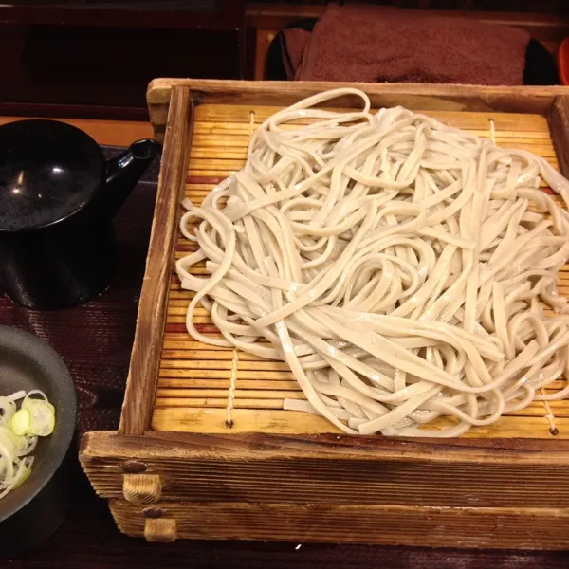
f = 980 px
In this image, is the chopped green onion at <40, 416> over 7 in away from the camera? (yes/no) Yes.
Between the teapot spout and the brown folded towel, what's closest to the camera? The teapot spout.
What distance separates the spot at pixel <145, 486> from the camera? 15.2 in.
